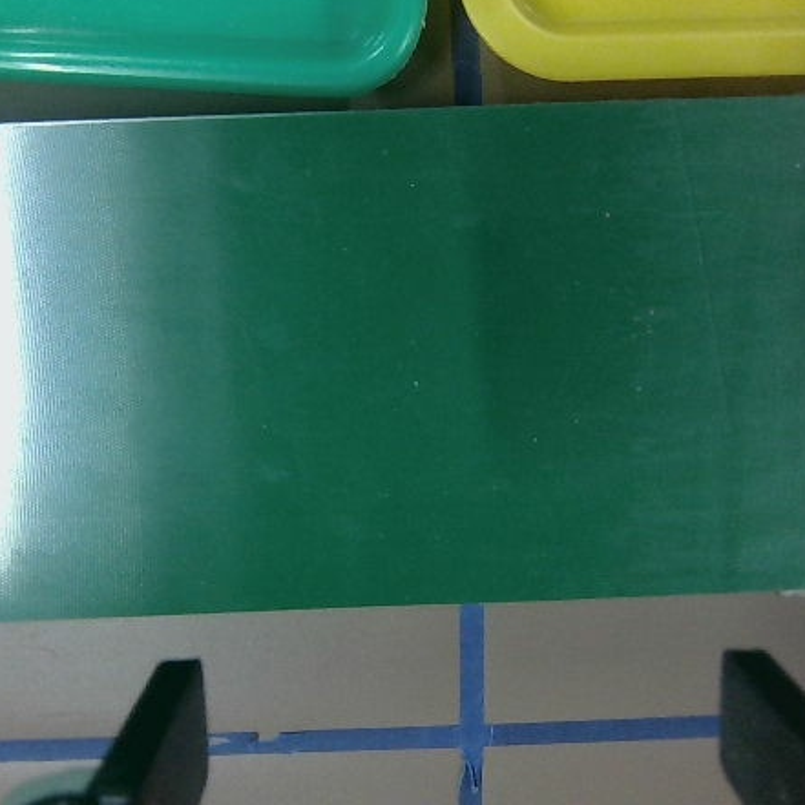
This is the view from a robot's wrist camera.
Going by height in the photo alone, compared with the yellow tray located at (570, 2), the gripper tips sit lower.
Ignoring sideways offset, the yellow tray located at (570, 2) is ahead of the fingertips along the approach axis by 16 cm.
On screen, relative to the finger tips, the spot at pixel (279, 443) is higher.
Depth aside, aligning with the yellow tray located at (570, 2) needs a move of 5 cm right and 17 cm up.
